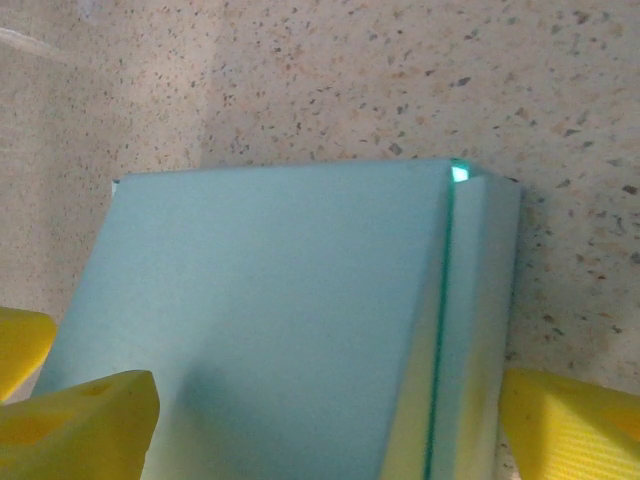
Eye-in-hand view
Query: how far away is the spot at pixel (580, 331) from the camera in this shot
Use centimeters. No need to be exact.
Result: It's 10cm away.
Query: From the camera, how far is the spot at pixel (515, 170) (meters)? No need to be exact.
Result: 0.11m or so.
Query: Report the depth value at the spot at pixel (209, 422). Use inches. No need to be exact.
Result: Approximately 4in.
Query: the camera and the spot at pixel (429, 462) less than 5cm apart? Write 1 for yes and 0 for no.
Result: 0
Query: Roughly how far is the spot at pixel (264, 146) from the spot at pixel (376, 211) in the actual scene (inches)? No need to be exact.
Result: Looks like 4in.
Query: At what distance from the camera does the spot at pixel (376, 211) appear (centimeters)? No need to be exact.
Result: Depth: 9cm.
